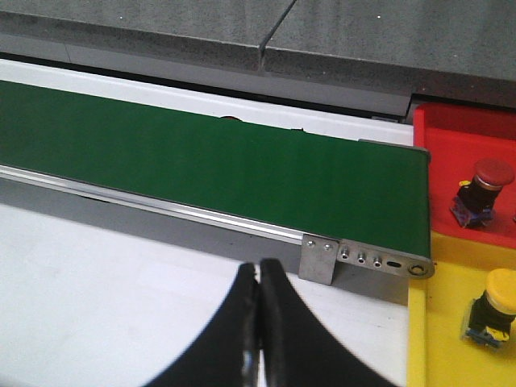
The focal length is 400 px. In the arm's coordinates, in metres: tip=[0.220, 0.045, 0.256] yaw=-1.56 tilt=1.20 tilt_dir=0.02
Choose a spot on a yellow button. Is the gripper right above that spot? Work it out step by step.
Yellow button: pixel (497, 301)
Going straight down, the gripper lands: below the image
Error right in the image ≈ 0.174 m
Error up in the image ≈ 0.102 m
Image right, in the arm's axes = (cos(yaw), sin(yaw)) = (cos(-1.56), sin(-1.56)) = (0.011, -1.000)
Image up, in the arm's axes = (-sin(yaw), cos(yaw)) = (1.000, 0.011)
Move = error right × image right + error up × image up = 0.174 × (0.011, -1.000) + 0.102 × (1.000, 0.011) = (0.104, -0.173) m
Goal = tip + move = (0.220, 0.045) + (0.104, -0.173) = (0.324, -0.128) m
Distance to move = √(0.104² + (-0.173)²) = 0.202 m
Lined up (within 0.02 m)? 0.202 ≥ 0.02, so no
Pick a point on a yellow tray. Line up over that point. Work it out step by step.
Yellow tray: pixel (435, 323)
Going straight down, the gripper lands: below the image
Error right in the image ≈ 0.153 m
Error up in the image ≈ 0.123 m
Image right, in the arm's axes = (cos(yaw), sin(yaw)) = (cos(-1.56), sin(-1.56)) = (0.011, -1.000)
Image up, in the arm's axes = (-sin(yaw), cos(yaw)) = (1.000, 0.011)
Move = error right × image right + error up × image up = 0.153 × (0.011, -1.000) + 0.123 × (1.000, 0.011) = (0.125, -0.152) m
Goal = tip + move = (0.220, 0.045) + (0.125, -0.152) = (0.345, -0.107) m
Distance to move = √(0.125² + (-0.152)²) = 0.197 m
Lined up before moving (within 0.02 m)? 0.197 ≥ 0.02, so no
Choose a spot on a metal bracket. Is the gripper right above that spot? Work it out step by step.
Metal bracket: pixel (318, 257)
Going straight down, the gripper lands: below the image
Error right in the image ≈ 0.049 m
Error up in the image ≈ 0.166 m
Image right, in the arm's axes = (cos(yaw), sin(yaw)) = (cos(-1.56), sin(-1.56)) = (0.011, -1.000)
Image up, in the arm's axes = (-sin(yaw), cos(yaw)) = (1.000, 0.011)
Move = error right × image right + error up × image up = 0.049 × (0.011, -1.000) + 0.166 × (1.000, 0.011) = (0.167, -0.047) m
Goal = tip + move = (0.220, 0.045) + (0.167, -0.047) = (0.387, -0.002) m
Distance to move = √(0.167² + (-0.047)²) = 0.173 m
Lined up (within 0.02 m)? 0.173 ≥ 0.02, so no
